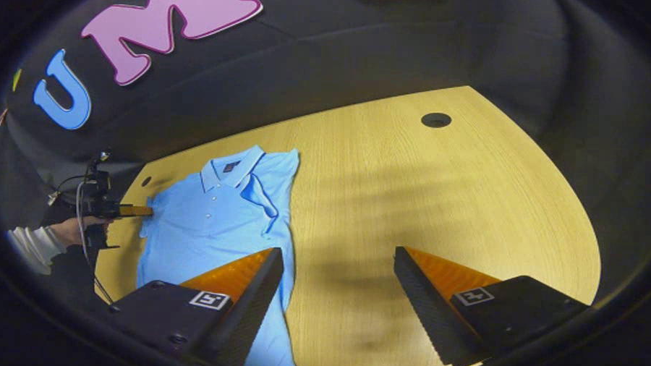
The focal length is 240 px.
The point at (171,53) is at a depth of 33 cm.
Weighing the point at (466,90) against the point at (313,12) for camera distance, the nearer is the point at (313,12).
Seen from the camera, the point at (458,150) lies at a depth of 36 cm.
